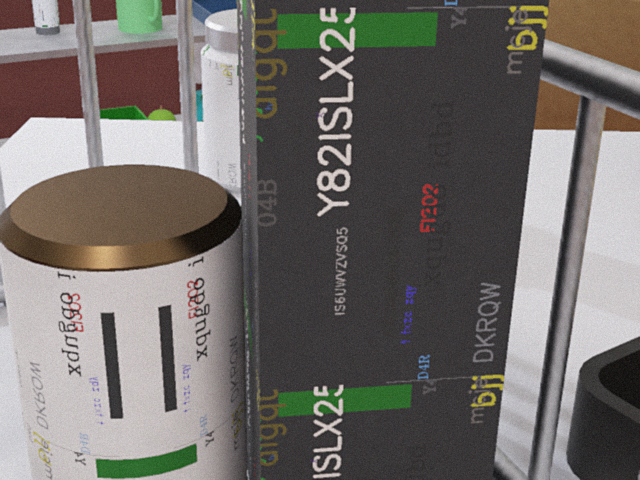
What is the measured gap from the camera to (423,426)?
0.262 m

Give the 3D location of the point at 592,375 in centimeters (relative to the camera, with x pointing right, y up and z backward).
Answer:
(9.8, -4.9, -33.5)

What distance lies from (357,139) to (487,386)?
83 millimetres

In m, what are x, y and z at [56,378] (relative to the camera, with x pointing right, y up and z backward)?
(-0.069, -0.036, -0.243)

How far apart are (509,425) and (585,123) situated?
0.507 ft

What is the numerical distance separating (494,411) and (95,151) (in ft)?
0.811

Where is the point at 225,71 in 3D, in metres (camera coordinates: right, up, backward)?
(-0.056, 0.099, -0.548)

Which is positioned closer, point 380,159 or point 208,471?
point 380,159

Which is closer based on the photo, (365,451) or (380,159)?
(380,159)

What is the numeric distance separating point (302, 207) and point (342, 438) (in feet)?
0.235

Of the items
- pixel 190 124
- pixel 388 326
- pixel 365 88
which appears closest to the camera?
pixel 365 88

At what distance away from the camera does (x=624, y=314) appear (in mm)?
451

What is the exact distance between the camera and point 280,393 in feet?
0.822

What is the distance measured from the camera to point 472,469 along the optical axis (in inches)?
10.67

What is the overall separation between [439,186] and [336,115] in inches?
1.28

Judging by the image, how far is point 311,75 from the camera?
215mm

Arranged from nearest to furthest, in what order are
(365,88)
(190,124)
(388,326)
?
(365,88) < (388,326) < (190,124)

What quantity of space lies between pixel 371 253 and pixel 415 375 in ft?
0.132

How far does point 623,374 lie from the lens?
0.351 meters

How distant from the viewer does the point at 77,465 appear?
25.4cm

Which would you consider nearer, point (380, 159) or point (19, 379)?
point (380, 159)

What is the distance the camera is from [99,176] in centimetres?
27.1

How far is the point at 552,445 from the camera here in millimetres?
301
